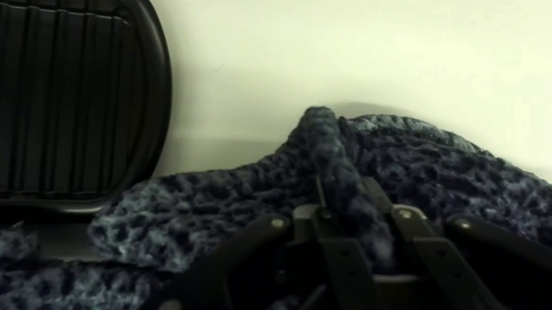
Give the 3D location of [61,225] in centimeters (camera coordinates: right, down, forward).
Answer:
(-13.2, 4.4, 21.6)

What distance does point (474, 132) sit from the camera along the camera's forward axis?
0.288m

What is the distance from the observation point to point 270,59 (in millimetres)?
263

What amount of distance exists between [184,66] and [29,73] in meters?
0.098

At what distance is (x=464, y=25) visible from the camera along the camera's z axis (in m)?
0.293

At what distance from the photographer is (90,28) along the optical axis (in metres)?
0.239

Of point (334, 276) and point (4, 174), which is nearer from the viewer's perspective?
point (334, 276)

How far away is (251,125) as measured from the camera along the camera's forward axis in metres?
0.257

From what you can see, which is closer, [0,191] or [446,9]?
[0,191]

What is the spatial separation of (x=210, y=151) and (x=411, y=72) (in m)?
0.172

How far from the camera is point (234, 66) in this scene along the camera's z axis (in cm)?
25.8

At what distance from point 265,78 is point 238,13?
5.2cm

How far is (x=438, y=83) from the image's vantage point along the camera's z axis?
28.5cm

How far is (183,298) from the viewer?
3.39 inches

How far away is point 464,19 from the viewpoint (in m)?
0.293

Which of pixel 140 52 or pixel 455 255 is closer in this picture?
pixel 455 255

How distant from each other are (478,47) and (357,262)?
0.278m

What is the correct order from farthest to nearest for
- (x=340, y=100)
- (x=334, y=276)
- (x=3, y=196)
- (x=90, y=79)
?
(x=340, y=100), (x=90, y=79), (x=3, y=196), (x=334, y=276)

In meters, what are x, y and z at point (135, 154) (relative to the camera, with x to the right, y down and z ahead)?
(-0.087, 0.000, 0.216)

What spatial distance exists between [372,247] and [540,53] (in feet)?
0.994

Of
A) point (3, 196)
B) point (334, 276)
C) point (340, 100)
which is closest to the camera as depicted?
point (334, 276)

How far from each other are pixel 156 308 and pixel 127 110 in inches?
7.29

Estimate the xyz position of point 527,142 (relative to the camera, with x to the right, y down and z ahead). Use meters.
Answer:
(0.215, -0.011, 0.295)
